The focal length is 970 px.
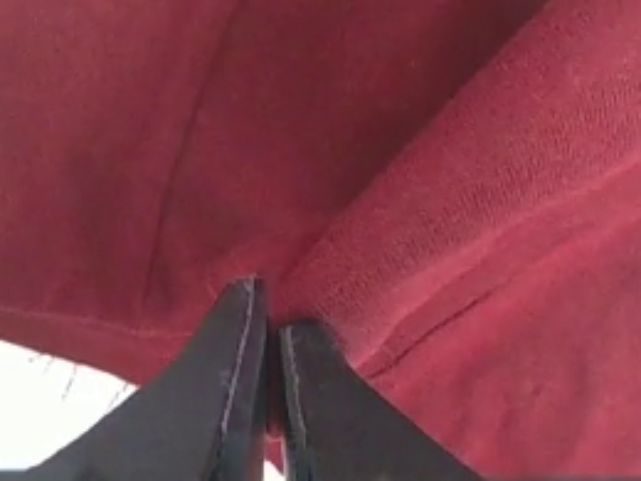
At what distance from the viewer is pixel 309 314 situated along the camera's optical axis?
0.134 m

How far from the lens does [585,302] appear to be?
8.37 inches

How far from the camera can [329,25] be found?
0.607 ft

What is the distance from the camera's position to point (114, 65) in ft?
0.625

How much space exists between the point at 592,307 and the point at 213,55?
0.098 metres

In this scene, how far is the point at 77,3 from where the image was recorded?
0.605 ft

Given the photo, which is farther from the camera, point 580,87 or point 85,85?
point 85,85

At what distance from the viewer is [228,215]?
0.664 feet

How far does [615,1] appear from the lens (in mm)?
157

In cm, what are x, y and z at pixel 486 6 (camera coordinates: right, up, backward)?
(3.1, 4.4, -18.0)

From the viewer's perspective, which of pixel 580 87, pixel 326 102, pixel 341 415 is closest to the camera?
pixel 341 415

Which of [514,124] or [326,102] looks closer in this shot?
[514,124]

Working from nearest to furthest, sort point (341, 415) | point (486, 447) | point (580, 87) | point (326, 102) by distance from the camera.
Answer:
point (341, 415) → point (580, 87) → point (326, 102) → point (486, 447)

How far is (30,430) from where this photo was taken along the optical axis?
26.3 centimetres

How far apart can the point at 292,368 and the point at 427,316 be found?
0.099 m

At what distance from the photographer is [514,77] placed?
0.160 meters

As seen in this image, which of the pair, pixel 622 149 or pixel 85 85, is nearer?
pixel 622 149

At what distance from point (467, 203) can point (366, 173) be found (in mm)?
39

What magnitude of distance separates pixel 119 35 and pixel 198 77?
1.8 cm

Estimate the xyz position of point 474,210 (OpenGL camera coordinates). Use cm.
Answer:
(2.5, 0.5, -15.9)

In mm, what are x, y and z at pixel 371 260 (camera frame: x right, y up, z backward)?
(8, -3, -158)

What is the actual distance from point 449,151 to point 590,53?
0.090 ft

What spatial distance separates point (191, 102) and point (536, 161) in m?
0.073
